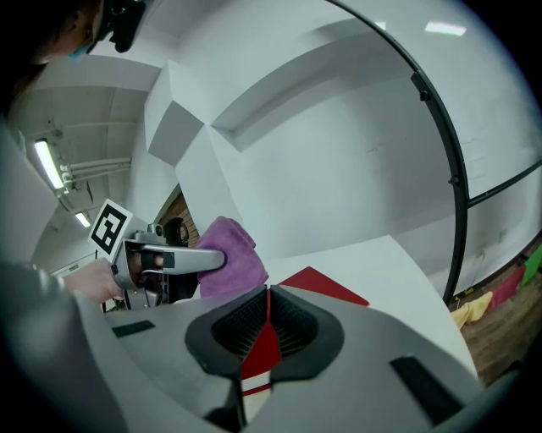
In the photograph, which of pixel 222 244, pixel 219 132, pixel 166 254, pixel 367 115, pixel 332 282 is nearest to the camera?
pixel 166 254

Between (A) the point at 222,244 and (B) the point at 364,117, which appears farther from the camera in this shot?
(B) the point at 364,117

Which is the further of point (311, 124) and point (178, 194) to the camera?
point (178, 194)

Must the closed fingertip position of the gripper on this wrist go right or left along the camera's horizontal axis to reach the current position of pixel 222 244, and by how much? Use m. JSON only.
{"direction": "left", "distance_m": 0.063}

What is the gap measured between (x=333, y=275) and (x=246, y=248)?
0.245 metres

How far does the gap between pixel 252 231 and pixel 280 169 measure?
0.320m

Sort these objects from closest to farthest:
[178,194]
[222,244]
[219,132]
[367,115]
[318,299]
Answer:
[318,299], [222,244], [367,115], [219,132], [178,194]

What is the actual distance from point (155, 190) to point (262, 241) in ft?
4.289

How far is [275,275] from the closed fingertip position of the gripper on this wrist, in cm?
32.9

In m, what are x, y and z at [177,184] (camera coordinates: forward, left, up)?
(0.825, 0.715, 0.259)

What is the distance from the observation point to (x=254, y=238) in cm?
56.4

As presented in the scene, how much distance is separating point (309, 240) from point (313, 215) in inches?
5.25

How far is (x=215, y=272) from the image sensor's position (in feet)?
0.516

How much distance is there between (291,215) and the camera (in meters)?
0.627

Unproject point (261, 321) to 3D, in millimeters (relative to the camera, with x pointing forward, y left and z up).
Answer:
(91, 9, -87)

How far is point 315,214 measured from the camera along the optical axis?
1.888ft

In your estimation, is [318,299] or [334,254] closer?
[318,299]

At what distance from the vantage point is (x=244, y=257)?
176mm

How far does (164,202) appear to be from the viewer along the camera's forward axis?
0.987m

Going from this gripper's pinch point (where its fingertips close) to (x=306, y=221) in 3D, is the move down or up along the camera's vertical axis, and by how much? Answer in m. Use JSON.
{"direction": "up", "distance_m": 0.042}

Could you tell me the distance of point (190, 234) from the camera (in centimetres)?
114.8

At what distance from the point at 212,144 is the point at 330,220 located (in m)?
0.643

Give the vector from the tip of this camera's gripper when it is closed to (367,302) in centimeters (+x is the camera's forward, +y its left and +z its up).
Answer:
(2.5, -13.6, -6.0)

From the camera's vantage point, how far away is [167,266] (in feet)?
0.397

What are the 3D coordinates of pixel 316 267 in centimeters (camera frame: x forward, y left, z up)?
(35.6, -13.2, -14.6)

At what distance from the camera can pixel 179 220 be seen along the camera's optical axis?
73.8cm

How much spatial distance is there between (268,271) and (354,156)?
1.867 ft
